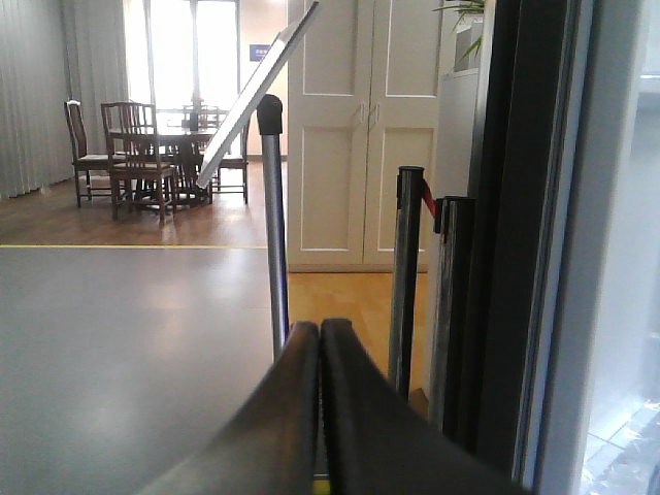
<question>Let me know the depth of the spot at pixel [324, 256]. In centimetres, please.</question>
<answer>340.4 cm</answer>
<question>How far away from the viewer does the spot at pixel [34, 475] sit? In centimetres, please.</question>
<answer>151.8 cm</answer>
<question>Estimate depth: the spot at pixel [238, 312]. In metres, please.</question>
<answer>2.705 m</answer>
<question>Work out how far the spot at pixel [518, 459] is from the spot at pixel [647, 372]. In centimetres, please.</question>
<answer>28.1 cm</answer>
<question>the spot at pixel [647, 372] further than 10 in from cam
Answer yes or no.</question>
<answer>yes</answer>
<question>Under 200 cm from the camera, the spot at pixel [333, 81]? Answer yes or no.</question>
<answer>no</answer>
